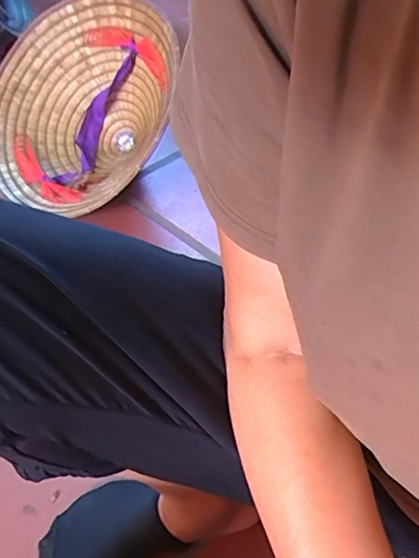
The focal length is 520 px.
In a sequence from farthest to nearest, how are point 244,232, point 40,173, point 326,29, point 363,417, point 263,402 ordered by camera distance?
point 40,173 → point 263,402 → point 244,232 → point 363,417 → point 326,29

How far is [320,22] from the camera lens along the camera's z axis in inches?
6.70

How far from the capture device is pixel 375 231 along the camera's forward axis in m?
0.181

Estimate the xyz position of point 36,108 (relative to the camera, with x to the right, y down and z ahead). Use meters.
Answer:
(-0.325, -0.320, 0.970)

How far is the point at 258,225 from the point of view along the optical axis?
10.09 inches

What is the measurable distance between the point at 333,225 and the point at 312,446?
147 millimetres

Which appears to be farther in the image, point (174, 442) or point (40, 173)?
point (40, 173)

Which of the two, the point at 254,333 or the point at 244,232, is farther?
the point at 254,333

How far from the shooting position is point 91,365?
10.93 inches

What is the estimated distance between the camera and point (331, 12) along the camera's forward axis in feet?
0.552

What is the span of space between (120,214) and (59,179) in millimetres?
126

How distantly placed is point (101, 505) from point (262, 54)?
1.527ft

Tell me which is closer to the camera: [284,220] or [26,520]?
[284,220]

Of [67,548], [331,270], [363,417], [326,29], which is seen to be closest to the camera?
[326,29]

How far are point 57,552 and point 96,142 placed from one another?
72.2 cm

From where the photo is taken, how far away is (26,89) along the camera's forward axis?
3.141 feet

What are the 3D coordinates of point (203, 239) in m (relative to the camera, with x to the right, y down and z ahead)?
(-0.010, -0.064, 0.845)

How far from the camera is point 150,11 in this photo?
81.5 cm

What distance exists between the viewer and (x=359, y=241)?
0.607 feet

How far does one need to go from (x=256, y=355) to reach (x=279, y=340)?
0.058ft

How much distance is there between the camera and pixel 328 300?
7.83 inches

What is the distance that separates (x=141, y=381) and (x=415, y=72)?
0.680ft

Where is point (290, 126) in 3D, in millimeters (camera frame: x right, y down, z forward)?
(29, -56, 190)
